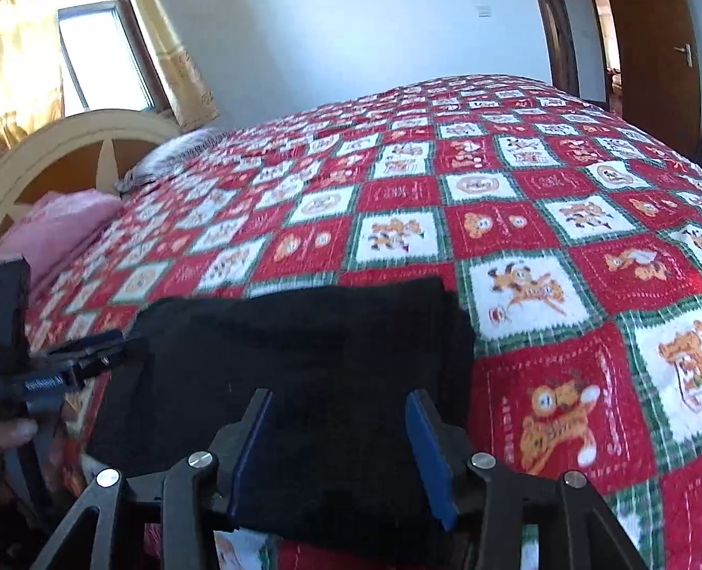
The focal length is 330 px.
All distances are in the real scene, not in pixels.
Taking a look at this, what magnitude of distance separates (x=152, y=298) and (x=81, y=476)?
0.239 m

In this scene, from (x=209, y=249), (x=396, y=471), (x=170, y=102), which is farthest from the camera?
(x=170, y=102)

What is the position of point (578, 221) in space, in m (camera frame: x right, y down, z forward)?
(0.208, -0.062, 0.243)

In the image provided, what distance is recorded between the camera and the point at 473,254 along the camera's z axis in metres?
0.252

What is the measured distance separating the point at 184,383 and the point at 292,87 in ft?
8.259

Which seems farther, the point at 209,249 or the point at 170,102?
the point at 170,102

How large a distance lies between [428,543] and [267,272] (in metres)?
0.272

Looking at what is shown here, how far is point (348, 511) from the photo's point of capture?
4.49 inches

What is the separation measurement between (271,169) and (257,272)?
0.414 metres

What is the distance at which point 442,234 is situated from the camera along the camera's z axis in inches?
11.28

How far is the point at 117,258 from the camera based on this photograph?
532mm

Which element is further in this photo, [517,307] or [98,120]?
[98,120]

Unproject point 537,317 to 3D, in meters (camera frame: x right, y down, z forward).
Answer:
(0.115, 0.018, 0.177)

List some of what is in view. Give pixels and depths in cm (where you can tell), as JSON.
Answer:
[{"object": "pink pillow", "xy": [49, 232]}, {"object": "pants", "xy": [314, 355], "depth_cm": 17.8}, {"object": "curved wooden headboard", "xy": [43, 158]}]

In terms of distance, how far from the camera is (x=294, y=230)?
0.370m

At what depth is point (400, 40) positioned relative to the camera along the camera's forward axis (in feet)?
5.900

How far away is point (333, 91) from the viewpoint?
6.953ft

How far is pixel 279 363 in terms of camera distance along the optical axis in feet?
0.597
